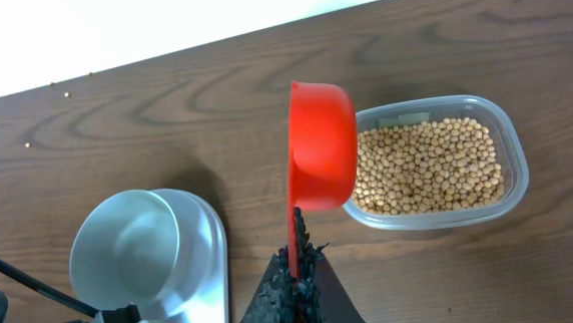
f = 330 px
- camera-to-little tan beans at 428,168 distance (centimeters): 30.4
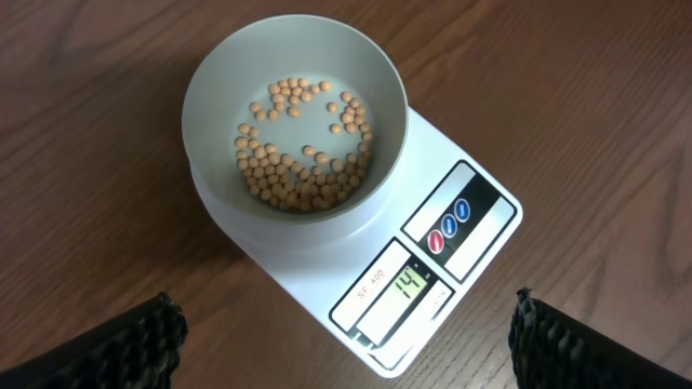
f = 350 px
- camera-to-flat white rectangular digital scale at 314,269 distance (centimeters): 22.8
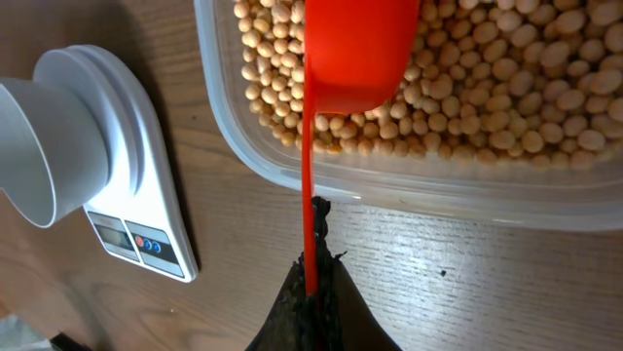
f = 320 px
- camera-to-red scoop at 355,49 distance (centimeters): 8.7
